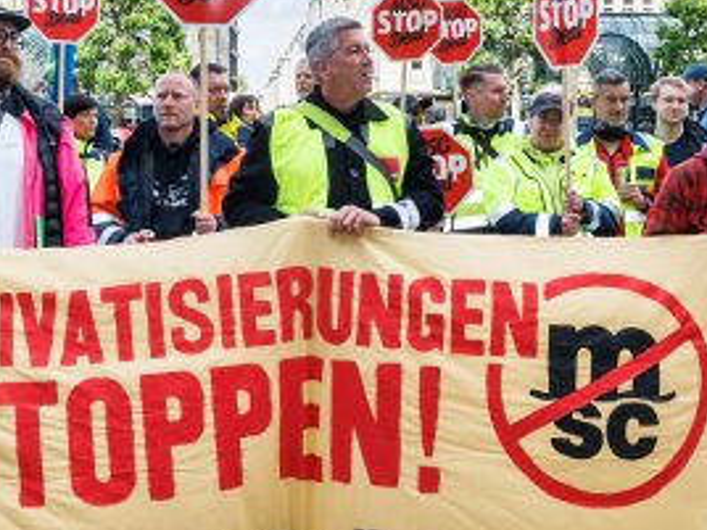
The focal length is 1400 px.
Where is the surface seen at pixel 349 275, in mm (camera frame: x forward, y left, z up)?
(4633, 14, -35)

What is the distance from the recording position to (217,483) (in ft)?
14.8

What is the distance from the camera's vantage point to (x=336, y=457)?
15.1 feet

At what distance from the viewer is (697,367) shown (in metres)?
4.59

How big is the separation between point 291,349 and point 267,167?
0.80 metres

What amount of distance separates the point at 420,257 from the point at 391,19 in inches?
248

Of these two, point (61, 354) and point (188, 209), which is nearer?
point (61, 354)

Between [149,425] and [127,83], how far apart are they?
73833 mm

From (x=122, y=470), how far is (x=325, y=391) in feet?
2.36

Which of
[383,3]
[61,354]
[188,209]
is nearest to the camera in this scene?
[61,354]

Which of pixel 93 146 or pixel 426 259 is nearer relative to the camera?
pixel 426 259

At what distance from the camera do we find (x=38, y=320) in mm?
4477

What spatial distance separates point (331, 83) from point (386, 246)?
0.80 meters

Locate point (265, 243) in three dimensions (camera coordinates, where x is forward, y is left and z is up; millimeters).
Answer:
(4616, 293, 70)

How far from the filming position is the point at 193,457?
450 cm

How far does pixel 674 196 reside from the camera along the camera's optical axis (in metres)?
5.12

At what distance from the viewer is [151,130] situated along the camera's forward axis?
7.09 metres

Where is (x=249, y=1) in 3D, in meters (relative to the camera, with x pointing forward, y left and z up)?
(6.30, 0.47, 1.19)

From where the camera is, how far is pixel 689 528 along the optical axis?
14.8 ft

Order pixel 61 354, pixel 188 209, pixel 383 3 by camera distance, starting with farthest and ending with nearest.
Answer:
pixel 383 3
pixel 188 209
pixel 61 354

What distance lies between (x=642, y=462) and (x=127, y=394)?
65.4 inches

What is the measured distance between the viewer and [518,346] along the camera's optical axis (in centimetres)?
456
